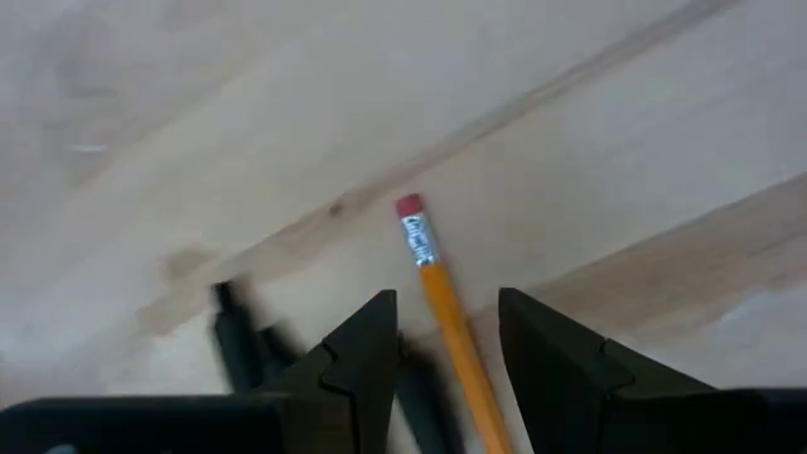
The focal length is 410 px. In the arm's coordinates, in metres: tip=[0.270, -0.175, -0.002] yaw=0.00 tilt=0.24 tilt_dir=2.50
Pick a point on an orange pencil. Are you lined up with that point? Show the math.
Orange pencil: at (441, 303)
Going straight down, the gripper lands at: (446, 295)
Gap right in the image ≈ -0.001 m
Gap up in the image ≈ -0.003 m
Image right, in the arm's axes = (cos(yaw), sin(yaw)) = (cos(0.00), sin(0.00)) = (1.000, 0.000)
Image up, in the arm's axes = (-sin(yaw), cos(yaw)) = (0.000, 1.000)
Move = gap right * image right + gap up * image up = -0.001 * (1.000, 0.000) + (-0.003) * (0.000, 1.000) = (-0.001, -0.003) m
Target = tip + move = (0.270, -0.175) + (-0.001, -0.003) = (0.269, -0.178) m
Distance to move = sqrt((-0.001)^2 + (-0.003)^2) = 0.003 m
Lined up (within 0.02 m)? 0.003 < 0.02, so yes
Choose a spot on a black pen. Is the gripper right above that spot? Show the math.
Black pen: at (233, 334)
Going straight down, the gripper lands at: (446, 295)
Gap right in the image ≈ -0.065 m
Gap up in the image ≈ -0.016 m
Image right, in the arm's axes = (cos(yaw), sin(yaw)) = (cos(0.00), sin(0.00)) = (1.000, 0.000)
Image up, in the arm's axes = (-sin(yaw), cos(yaw)) = (0.000, 1.000)
Move = gap right * image right + gap up * image up = -0.065 * (1.000, 0.000) + (-0.016) * (0.000, 1.000) = (-0.065, -0.016) m
Target = tip + move = (0.270, -0.175) + (-0.065, -0.016) = (0.205, -0.191) m
Distance to move = sqrt((-0.065)^2 + (-0.016)^2) = 0.067 m
Lined up (within 0.02 m)? 0.067 >= 0.02, so no
